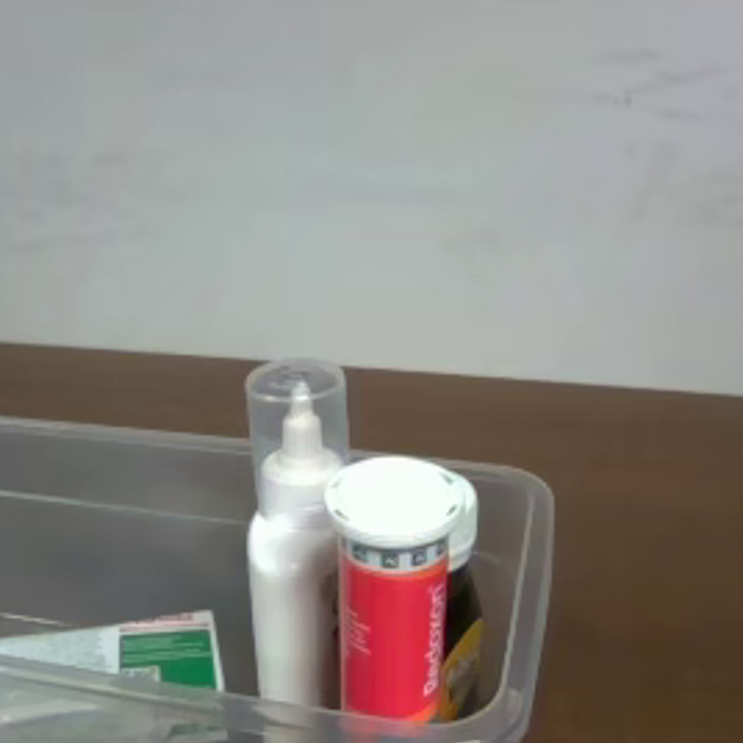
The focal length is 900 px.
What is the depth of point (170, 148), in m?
0.622
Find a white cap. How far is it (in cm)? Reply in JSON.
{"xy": [389, 494], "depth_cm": 22.1}
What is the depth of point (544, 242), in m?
0.580
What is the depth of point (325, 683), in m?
0.289
